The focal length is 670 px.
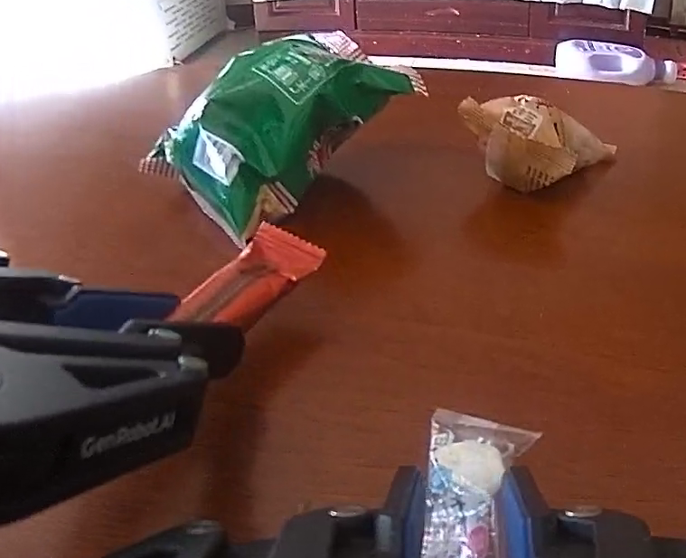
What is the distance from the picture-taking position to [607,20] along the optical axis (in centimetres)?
165.5

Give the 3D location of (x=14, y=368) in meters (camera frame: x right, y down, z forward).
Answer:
(-0.065, 0.016, 0.121)

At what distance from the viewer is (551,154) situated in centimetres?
29.8

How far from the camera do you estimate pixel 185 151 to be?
0.32 metres

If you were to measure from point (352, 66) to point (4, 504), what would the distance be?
255mm

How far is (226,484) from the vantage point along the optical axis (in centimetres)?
20.6

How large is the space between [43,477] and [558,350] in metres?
0.18

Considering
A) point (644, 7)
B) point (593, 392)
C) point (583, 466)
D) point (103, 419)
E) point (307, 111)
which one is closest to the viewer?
point (103, 419)

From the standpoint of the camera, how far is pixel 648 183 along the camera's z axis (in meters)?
0.33

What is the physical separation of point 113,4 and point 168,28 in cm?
20.2

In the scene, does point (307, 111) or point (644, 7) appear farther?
point (644, 7)

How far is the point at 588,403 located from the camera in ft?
0.70

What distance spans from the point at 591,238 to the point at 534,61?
1.67 m

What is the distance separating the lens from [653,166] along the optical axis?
1.121 ft

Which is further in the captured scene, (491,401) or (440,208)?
(440,208)

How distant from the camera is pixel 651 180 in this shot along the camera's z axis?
0.33 m

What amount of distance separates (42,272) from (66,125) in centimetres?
33.5

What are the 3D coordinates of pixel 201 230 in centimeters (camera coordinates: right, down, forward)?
(-7.1, -2.5, 33.2)

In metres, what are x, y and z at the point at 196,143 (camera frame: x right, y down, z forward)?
(-0.071, -0.065, 0.314)

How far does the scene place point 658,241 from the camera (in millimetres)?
283

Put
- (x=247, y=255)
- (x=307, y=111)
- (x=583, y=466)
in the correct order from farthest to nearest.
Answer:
(x=307, y=111) → (x=247, y=255) → (x=583, y=466)

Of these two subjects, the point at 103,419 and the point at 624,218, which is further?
the point at 624,218

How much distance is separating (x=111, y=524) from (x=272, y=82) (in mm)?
205
